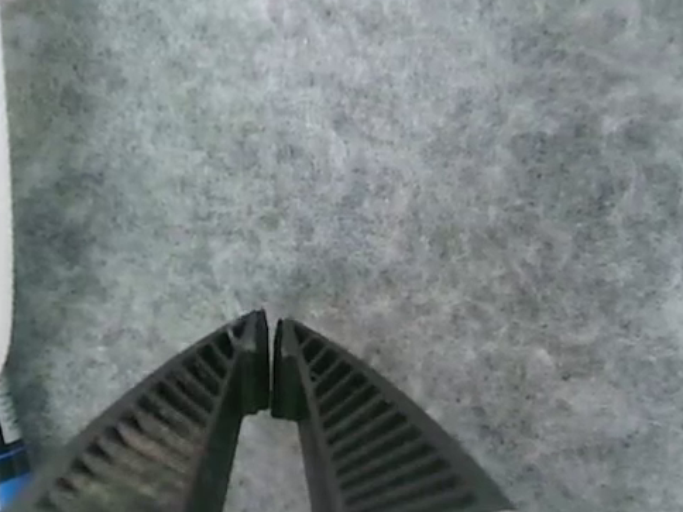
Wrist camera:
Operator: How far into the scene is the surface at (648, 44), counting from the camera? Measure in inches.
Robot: 5.8
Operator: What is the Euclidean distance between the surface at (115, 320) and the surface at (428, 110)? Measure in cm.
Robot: 8.3
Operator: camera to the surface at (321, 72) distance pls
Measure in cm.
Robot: 14.2
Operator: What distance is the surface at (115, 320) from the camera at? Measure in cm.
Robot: 13.6
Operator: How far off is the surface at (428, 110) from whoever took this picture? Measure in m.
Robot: 0.143
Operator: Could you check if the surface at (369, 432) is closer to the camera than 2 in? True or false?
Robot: False.
